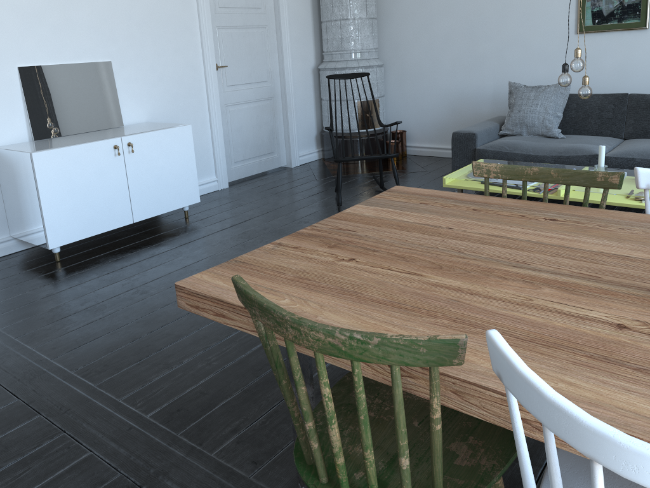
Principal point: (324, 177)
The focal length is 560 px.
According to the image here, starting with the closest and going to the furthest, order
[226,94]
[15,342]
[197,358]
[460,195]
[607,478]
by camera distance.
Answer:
1. [607,478]
2. [460,195]
3. [197,358]
4. [15,342]
5. [226,94]

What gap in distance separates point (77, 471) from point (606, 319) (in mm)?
1609

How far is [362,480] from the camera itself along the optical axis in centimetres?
104

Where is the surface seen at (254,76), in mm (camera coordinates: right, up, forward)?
(-706, 1004, 5578)

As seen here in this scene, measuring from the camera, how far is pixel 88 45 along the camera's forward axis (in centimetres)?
414

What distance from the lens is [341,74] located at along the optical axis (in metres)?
4.92

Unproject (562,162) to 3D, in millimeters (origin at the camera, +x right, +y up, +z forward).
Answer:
(1771, 107, 4165)

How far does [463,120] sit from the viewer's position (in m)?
5.85

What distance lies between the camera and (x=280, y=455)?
1.75 m

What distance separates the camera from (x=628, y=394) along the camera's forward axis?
0.81 metres

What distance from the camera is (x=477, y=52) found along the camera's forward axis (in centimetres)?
561

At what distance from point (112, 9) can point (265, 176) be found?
2173 millimetres

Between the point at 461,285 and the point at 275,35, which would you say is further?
the point at 275,35

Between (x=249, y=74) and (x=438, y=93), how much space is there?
79.2 inches

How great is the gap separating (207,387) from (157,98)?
3056mm

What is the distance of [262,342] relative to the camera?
1055mm

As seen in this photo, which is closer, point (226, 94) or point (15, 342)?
point (15, 342)

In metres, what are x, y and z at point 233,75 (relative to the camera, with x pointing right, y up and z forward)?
(-0.87, 0.98, 5.36)

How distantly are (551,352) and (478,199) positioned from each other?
934 mm

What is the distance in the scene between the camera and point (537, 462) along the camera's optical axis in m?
1.65

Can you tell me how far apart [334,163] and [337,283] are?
15.9 ft

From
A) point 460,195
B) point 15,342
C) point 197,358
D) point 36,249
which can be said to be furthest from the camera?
point 36,249

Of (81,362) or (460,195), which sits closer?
(460,195)
